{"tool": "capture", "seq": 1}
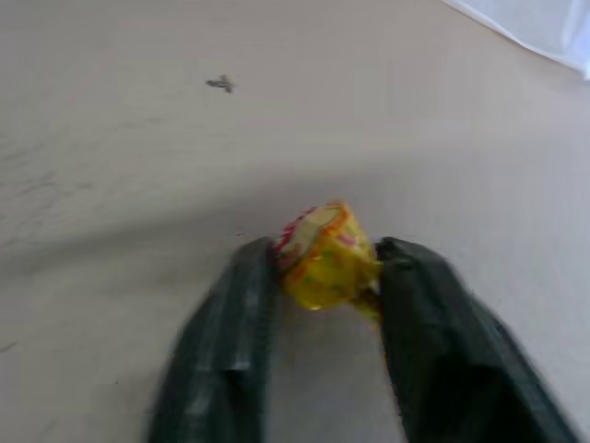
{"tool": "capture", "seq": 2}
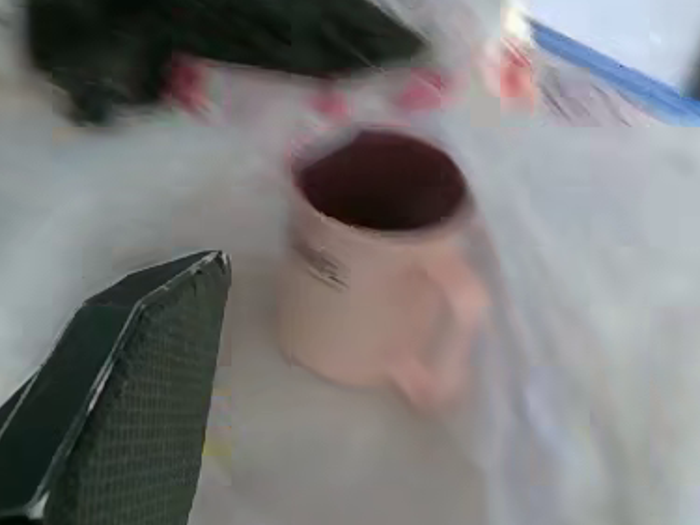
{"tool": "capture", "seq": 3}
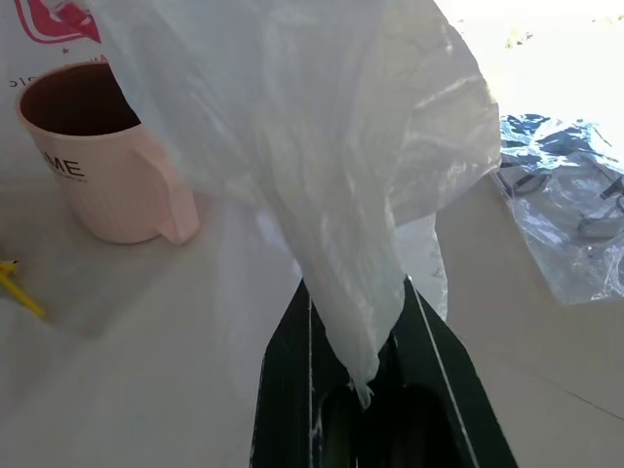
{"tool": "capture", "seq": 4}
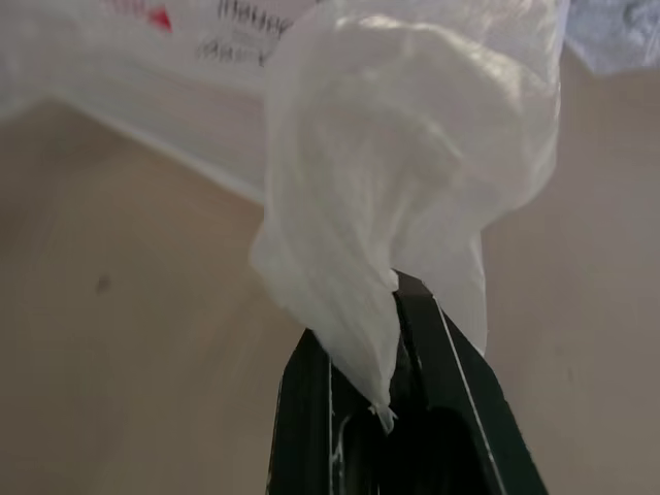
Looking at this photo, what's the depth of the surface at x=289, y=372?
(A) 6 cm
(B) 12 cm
(A)
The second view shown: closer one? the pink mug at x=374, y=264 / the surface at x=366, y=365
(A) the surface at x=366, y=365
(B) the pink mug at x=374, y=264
(B)
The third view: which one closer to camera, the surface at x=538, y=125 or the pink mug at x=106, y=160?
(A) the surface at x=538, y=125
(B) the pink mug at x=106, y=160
(B)
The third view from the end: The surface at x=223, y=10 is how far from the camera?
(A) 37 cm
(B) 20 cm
(B)
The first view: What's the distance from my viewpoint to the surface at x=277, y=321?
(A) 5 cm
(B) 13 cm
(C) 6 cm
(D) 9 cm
(D)
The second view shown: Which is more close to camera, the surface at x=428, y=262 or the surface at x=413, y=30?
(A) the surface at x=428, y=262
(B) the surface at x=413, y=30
(B)
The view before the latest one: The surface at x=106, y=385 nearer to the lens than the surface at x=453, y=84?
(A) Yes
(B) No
(B)
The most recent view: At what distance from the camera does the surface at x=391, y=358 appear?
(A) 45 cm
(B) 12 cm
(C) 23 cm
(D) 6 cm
(D)
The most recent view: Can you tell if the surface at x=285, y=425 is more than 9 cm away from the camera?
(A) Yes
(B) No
(B)
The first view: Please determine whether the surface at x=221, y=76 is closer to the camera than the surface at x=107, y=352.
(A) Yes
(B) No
(B)
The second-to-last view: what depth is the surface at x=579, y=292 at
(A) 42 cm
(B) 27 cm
(B)
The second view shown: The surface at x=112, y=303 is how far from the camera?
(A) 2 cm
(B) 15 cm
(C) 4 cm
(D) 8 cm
(D)
